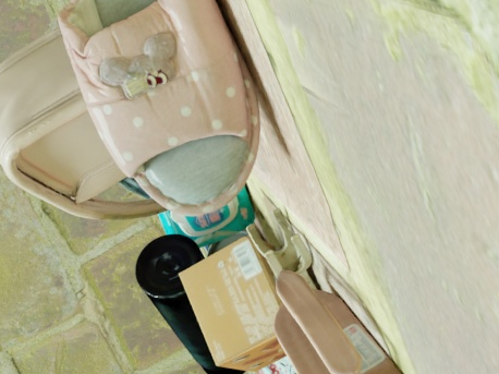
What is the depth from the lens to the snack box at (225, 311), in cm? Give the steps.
Opposite edges: (217, 251), (263, 367)
Real span parallel to the image plane ≈ 11.3 cm
Apparent span = √((263 − 217)² + (367 − 251)²) = 125 px
Focal length ≈ 1000 px
Distance from the camera = focal length × real span ÷ apparent span = 1000 × 11.3 ÷ 125 = 90.4 cm
